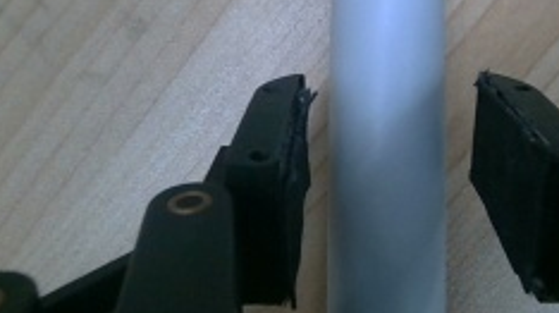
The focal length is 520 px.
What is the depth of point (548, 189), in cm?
7.0
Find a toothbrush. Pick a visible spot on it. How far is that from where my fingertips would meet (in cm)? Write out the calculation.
Where the fingertips would meet: pixel (384, 115), depth ≈ 11.2 cm
Toothbrush: pixel (388, 68), depth ≈ 8.7 cm
Ahead = object depth - fingertip depth = 8.7 - 11.2 = -2.5 cm
Right of the fingertips ≈ -0.2 cm
Down from the fingertips ≈ -1.0 cm
Total distance = √(ahead² + right² + down²) = √((-2.5)² + (-0.2)² + (-1.0)²) = 2.7 cm
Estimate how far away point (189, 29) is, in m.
0.125
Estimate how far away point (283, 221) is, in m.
0.072
